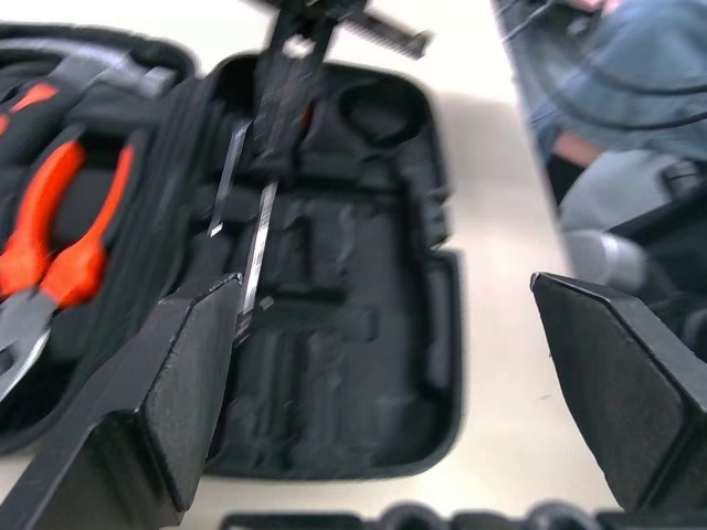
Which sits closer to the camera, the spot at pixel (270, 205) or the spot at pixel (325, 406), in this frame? The spot at pixel (325, 406), by the look of it.
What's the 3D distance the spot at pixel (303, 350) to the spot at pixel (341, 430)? Somewhere around 1.4 inches.
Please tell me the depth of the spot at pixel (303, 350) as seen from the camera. Its depth is about 7.2 inches.
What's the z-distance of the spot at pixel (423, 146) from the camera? Around 10.1 inches.
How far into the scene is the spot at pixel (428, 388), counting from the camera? About 7.2 inches from the camera.
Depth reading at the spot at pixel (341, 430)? 6.5 inches or so.
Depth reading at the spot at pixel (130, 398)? Around 2.3 inches.
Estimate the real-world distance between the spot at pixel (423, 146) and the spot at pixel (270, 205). Somewhere around 3.9 inches.
